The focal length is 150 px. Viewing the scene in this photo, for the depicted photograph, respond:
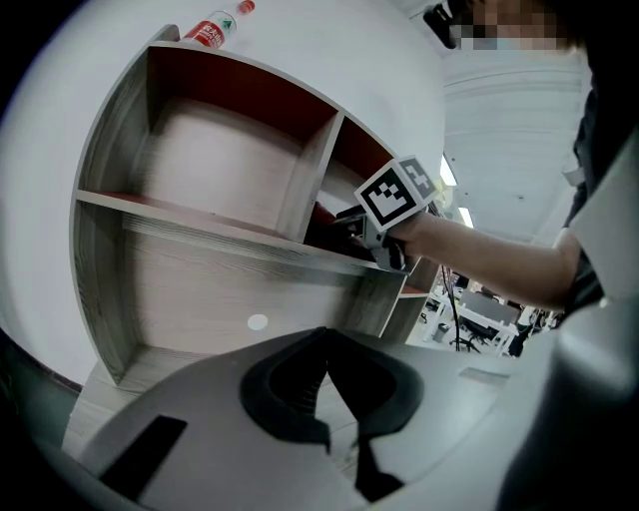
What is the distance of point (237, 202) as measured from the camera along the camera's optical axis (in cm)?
25.7

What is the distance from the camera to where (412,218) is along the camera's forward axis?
184 millimetres

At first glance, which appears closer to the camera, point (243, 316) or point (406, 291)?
point (243, 316)

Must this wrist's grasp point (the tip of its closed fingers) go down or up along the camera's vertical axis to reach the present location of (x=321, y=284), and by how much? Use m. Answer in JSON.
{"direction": "down", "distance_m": 0.028}

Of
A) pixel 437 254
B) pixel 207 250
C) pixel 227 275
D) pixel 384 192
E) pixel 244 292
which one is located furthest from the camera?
pixel 244 292

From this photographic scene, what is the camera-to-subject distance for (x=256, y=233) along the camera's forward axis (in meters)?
0.169

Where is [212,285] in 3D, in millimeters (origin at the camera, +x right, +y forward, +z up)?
(-224, 268, -64)

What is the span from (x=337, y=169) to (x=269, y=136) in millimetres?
173

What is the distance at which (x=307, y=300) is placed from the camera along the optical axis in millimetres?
392

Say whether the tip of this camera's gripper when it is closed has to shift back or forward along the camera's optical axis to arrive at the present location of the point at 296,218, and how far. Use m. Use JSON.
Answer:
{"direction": "forward", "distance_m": 0.102}

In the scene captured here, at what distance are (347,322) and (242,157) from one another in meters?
0.549

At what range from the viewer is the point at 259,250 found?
295 millimetres

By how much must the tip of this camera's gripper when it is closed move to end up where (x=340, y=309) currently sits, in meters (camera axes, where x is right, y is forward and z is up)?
(0.056, 0.355, -0.123)

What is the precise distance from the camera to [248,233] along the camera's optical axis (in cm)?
16.4

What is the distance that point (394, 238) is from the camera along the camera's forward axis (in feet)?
0.688

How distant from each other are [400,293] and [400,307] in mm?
267

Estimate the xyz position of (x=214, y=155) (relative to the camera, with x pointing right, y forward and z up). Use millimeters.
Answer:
(-197, 213, 184)

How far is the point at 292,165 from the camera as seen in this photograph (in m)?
0.286

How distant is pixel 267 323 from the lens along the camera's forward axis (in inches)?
13.86

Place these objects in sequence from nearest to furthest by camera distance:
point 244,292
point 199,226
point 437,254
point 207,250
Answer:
1. point 199,226
2. point 437,254
3. point 207,250
4. point 244,292

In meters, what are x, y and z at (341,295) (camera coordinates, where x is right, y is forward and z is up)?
(0.064, 0.449, -0.126)

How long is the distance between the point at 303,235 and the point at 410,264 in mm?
179

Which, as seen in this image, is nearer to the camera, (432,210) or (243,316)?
(243,316)

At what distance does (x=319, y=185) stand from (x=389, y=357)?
19.5 centimetres

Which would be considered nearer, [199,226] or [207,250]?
[199,226]

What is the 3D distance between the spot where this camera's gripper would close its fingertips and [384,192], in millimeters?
154

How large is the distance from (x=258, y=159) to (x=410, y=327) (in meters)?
0.745
